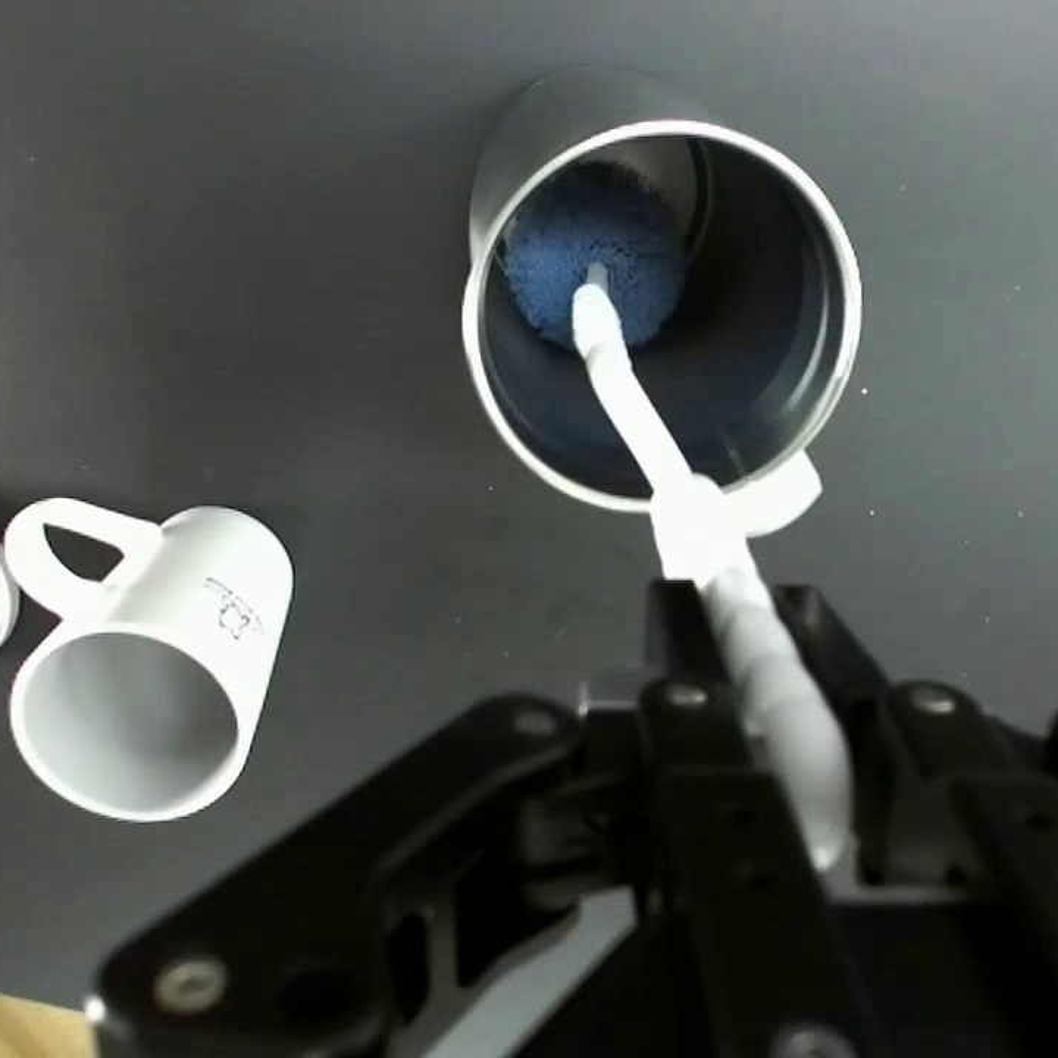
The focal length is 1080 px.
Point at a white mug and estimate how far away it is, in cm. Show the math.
Position in the image: (237, 589)
Edges: (135, 822), (150, 522)
Apparent size = √((150 - 135)² + (822 - 522)²) = 300 px
Actual size ≈ 12.6 cm
Distance from the camera = focal length × actual size / apparent size = 1080 × 12.6 / 300 = 45.4 cm
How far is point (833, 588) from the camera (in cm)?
51.7
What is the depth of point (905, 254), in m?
0.450
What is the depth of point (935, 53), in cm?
41.7
